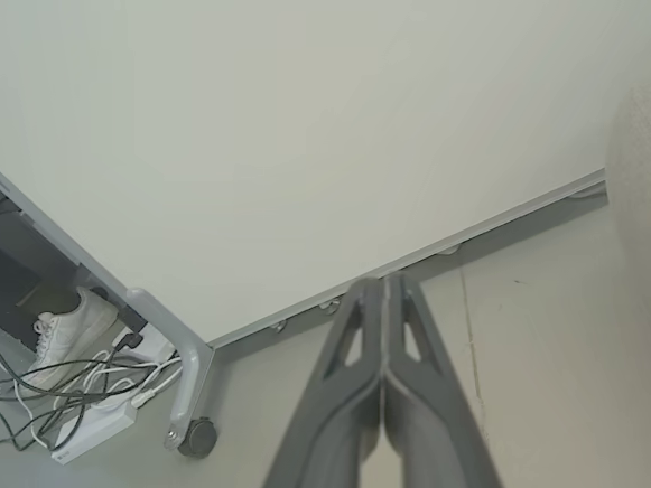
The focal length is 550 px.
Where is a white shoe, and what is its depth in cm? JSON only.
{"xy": [71, 331], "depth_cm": 144.4}
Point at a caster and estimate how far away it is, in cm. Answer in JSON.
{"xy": [201, 441], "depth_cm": 90.4}
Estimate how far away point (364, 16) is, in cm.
66.6
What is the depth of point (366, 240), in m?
0.869
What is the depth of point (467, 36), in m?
0.682
